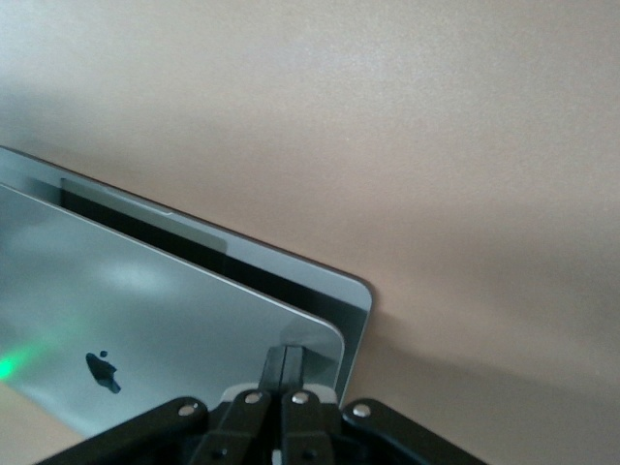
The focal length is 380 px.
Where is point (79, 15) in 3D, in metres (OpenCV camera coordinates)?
(-0.140, -0.132, 0.224)

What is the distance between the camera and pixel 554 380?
0.164m

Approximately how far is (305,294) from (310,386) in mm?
59

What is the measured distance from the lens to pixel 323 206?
18.9cm

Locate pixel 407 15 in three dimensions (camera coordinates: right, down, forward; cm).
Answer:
(4.0, -9.3, 15.8)

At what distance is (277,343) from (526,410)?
0.390 feet

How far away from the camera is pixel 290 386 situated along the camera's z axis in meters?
0.127

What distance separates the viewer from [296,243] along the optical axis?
0.651 feet

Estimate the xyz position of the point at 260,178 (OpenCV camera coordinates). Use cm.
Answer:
(-2.8, -2.9, 19.9)

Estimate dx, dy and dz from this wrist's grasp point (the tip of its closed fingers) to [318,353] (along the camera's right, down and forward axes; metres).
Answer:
(0.013, -0.008, 0.000)

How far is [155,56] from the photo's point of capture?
0.209m

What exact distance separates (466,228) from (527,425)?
0.319 feet

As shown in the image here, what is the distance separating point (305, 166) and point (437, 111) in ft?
0.217

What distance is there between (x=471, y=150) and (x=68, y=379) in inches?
11.80

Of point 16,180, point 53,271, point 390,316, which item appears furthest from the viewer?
point 16,180

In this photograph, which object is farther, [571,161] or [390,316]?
[390,316]

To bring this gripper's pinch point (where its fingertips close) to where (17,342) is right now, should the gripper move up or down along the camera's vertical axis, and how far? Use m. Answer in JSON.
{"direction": "down", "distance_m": 0.022}

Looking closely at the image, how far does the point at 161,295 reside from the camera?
194 millimetres

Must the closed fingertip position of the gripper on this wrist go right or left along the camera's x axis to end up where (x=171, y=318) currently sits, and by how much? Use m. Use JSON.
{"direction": "left", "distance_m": 0.063}

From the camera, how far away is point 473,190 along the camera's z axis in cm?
16.2

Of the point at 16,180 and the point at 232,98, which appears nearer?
the point at 232,98

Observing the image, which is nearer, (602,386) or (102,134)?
(602,386)

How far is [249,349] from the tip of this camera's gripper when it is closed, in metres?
0.025

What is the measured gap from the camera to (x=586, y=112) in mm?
141

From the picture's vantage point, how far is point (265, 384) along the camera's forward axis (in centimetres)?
12.8

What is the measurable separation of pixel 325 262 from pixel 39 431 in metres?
0.328

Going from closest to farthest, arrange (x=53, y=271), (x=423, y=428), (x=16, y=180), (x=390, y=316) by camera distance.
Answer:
1. (x=423, y=428)
2. (x=390, y=316)
3. (x=53, y=271)
4. (x=16, y=180)
